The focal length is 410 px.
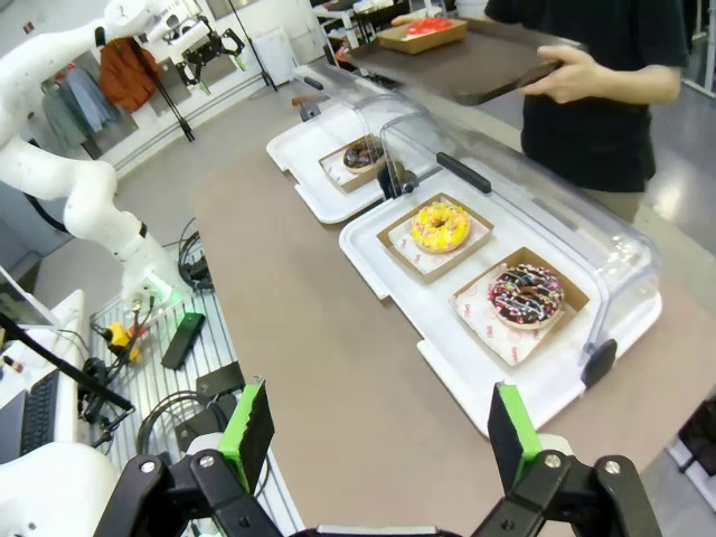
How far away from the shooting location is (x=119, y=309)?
1.069 meters

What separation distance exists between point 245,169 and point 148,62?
125.62 inches

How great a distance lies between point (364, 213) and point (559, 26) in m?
0.502

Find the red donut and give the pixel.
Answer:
(425,27)

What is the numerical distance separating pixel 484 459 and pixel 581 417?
12.4 cm

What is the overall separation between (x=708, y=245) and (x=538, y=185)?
1.653 m

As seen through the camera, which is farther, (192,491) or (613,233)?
(613,233)

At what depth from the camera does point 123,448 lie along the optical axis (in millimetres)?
751

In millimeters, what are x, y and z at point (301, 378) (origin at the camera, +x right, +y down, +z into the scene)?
(-82, 145, 568)

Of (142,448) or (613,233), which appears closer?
(613,233)

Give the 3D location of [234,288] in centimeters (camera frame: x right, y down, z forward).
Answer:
(-23.4, 1.9, 73.9)

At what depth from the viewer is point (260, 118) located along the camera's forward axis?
3.374 metres

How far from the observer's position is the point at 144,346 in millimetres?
936

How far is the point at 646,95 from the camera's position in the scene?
1.471ft

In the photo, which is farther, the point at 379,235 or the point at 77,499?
the point at 379,235

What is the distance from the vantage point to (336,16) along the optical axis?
286.2cm

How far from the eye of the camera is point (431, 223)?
2.090 ft

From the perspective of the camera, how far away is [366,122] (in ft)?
2.101
